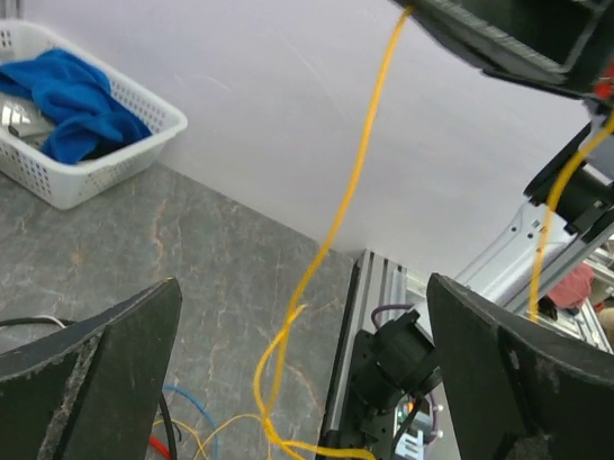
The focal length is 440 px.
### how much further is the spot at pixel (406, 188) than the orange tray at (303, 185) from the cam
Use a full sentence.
I can't find the orange tray in this picture.

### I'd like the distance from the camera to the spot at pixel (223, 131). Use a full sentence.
Judging by eye, the spot at pixel (223, 131) is 769 millimetres from the camera.

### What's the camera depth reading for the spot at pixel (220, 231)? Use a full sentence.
Measured from the camera, the spot at pixel (220, 231) is 713 millimetres away.

